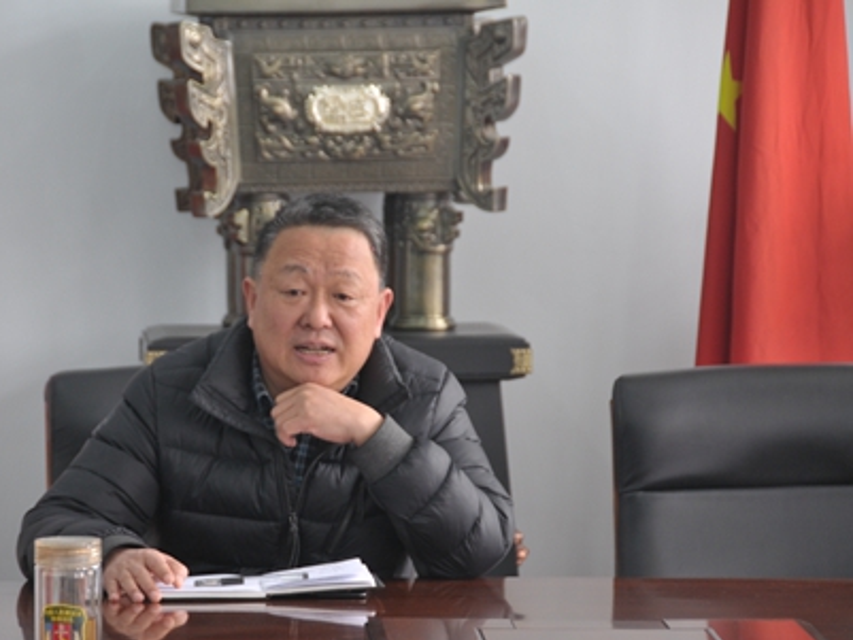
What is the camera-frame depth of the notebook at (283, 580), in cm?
685.5
